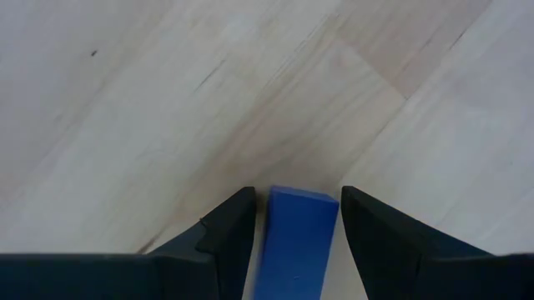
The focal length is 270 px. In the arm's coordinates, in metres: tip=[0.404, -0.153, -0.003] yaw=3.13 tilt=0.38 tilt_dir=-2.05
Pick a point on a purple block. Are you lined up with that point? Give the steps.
Purple block: at (295, 242)
Where the gripper would land: (294, 199)
Gap right in the image ≈ -0.001 m
Gap up in the image ≈ -0.016 m
Image right, in the arm's axes = (cos(yaw), sin(yaw)) = (cos(3.13), sin(3.13)) = (-1.000, 0.012)
Image up, in the arm's axes = (-sin(yaw), cos(yaw)) = (-0.012, -1.000)
Move = gap right × image right + gap up × image up = -0.001 × (-1.000, 0.012) + (-0.016) × (-0.012, -1.000) = (0.001, 0.016) m
New position = tip + move = (0.404, -0.153) + (0.001, 0.016) = (0.405, -0.137) m
Distance to move = √(0.001² + 0.016²) = 0.016 m
Lined up (within 0.02 m)? 0.016 < 0.02, so yes
